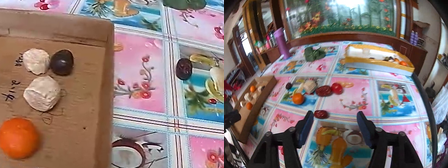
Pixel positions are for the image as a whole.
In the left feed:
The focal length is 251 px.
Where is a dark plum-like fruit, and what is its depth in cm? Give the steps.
Position in the image: (62, 61)
Endpoints: (61, 49), (61, 76)
Size in the image = 76 − 49 = 27 px
Real size ≈ 2.7 cm
Distance = focal length × real size ÷ size in the image = 251 × 2.7 ÷ 27 = 25.1 cm
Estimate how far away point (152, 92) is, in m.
0.27
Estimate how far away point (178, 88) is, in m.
0.28
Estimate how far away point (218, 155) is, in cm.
22.9
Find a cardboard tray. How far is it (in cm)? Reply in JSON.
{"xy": [77, 154], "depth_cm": 19.7}
